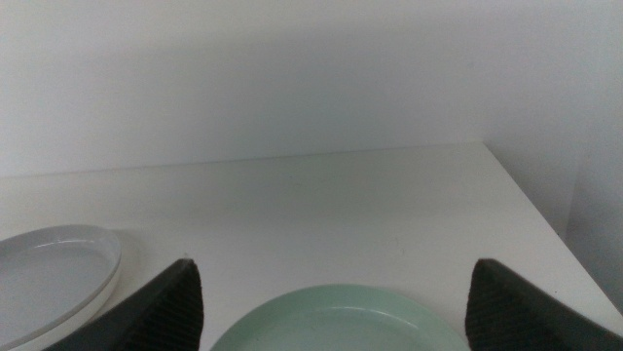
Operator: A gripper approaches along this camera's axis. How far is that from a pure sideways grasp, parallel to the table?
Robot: 26 deg
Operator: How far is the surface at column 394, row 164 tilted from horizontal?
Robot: 0 deg
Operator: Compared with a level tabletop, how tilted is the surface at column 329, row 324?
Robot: 1 deg
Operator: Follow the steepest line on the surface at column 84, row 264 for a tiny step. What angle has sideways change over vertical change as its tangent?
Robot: 90 deg
